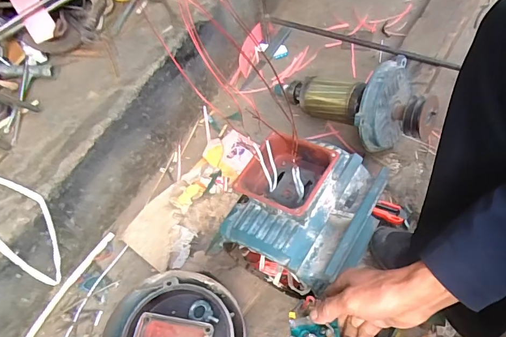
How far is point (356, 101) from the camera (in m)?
0.670
